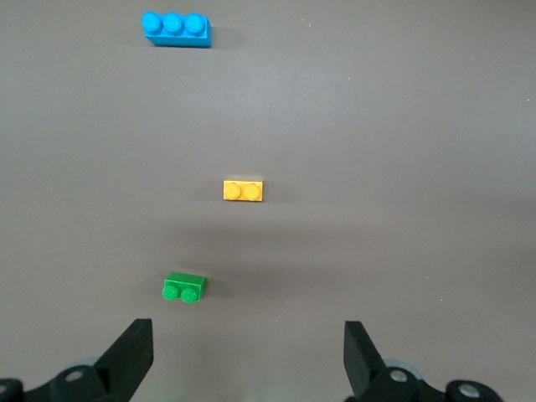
<question>Is the green brick located at (185,286) in the direction the gripper goes when it moves right in the camera image?</question>
<answer>No</answer>
<question>If you crop this photo a little at a time from the top edge, which of the green brick located at (185,286) or the yellow block located at (237,190) gets cut off first?</question>
<answer>The yellow block</answer>
